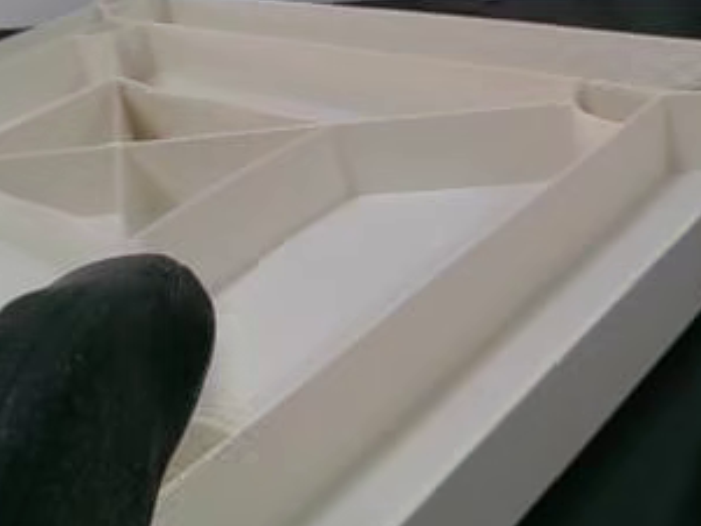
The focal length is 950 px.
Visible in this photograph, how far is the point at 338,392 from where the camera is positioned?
219 mm

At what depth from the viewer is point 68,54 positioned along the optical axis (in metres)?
0.530

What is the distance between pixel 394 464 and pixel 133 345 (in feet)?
0.490

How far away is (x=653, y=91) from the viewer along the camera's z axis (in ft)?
1.105

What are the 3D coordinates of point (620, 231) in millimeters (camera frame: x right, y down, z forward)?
(85, -10, 291)

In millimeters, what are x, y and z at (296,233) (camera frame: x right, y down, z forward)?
(-19, -11, 333)

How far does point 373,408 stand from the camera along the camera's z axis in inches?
8.84

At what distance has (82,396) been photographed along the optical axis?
74 mm

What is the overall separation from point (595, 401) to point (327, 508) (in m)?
0.067

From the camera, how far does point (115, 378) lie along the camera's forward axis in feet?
0.261

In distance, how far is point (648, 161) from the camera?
0.304 metres

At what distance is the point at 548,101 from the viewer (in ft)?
1.176

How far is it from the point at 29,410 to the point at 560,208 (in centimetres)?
21.8

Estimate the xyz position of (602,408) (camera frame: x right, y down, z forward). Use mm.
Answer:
(60, 34, 224)

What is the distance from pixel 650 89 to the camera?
337 millimetres
